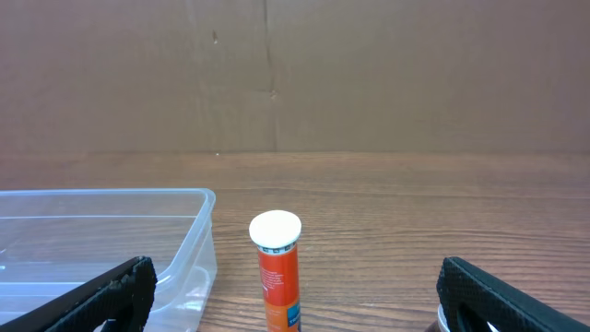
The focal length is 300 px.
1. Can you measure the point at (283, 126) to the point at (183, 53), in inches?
9.3 in.
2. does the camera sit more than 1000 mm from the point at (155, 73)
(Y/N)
N.
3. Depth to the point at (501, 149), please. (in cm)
59.0 cm.
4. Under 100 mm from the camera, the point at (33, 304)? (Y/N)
N.
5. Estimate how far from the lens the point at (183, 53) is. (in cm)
57.0 cm.
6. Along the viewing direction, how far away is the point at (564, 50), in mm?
501 mm.
